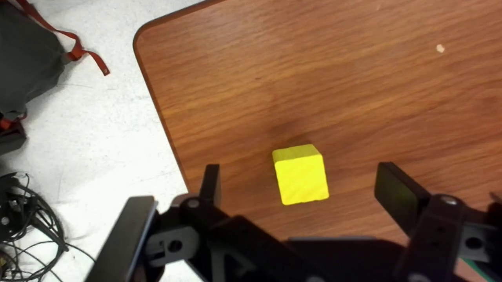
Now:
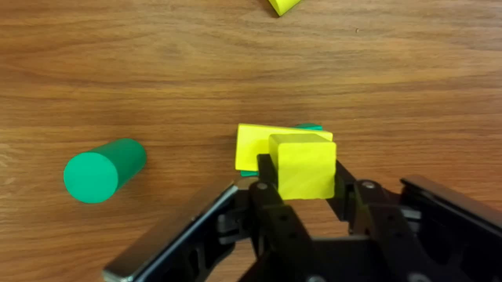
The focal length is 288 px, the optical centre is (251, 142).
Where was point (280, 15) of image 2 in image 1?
out of view
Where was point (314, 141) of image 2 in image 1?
moved
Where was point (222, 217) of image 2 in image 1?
on the gripper
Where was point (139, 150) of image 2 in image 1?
hidden
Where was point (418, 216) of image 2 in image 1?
on the gripper
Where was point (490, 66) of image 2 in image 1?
out of view
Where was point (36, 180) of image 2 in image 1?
hidden
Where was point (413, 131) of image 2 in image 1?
out of view
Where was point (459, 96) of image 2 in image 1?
out of view
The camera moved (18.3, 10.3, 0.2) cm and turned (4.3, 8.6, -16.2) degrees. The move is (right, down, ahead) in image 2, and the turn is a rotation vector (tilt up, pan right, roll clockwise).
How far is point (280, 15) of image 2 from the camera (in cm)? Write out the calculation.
In image 1: out of view, so can't triangulate
Depth ≈ 21.5 cm
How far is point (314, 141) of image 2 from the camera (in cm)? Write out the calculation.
In image 1: it moved, so can't triangulate
Depth ≈ 15.1 cm
